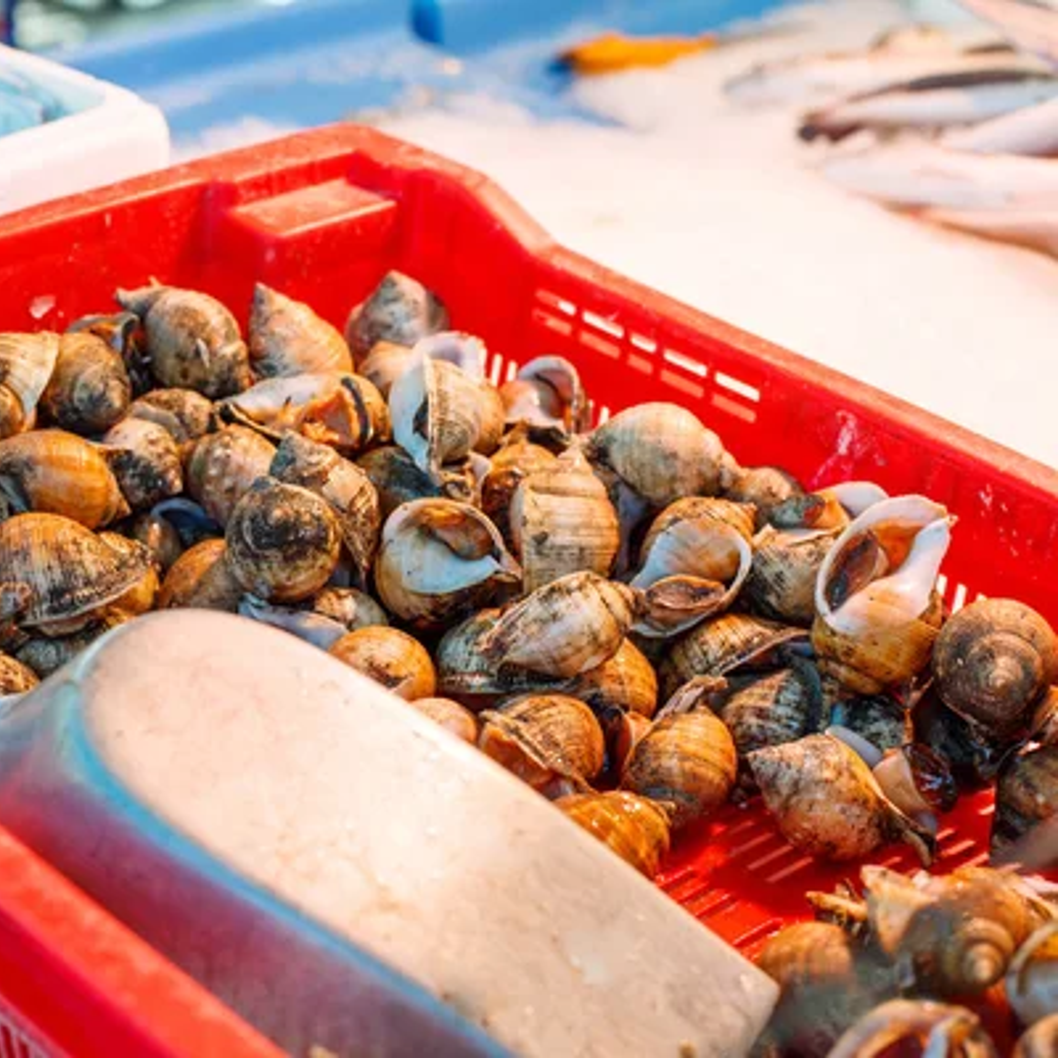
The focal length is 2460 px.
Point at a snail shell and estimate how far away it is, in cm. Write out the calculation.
Location: (882, 596)
Edge pixels: (853, 689), (911, 498)
Apparent span = √((911 - 853)² + (689 - 498)²) = 200 px
Physical span ≈ 4.8 cm
Distance = focal length · physical span / apparent span = 2460 · 4.8 / 200 = 59.0 cm
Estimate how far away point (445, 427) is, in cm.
64.2
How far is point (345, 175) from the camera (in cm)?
78.6
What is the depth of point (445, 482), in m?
0.635
